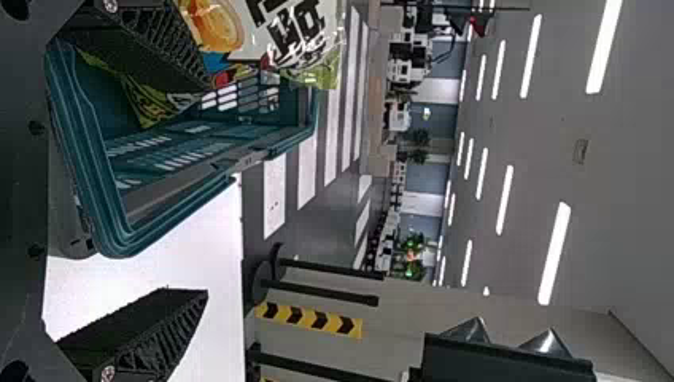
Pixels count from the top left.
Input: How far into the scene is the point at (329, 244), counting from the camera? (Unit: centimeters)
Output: Around 438.4 centimeters.
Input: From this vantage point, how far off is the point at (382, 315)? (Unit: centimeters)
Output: Maybe 254.0 centimeters.
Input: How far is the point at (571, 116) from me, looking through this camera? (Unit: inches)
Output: 164.6 inches, roughly.
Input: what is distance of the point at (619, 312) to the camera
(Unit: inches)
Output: Somewhere near 108.0 inches.
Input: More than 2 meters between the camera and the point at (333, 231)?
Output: yes
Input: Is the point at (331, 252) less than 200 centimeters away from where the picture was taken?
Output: no
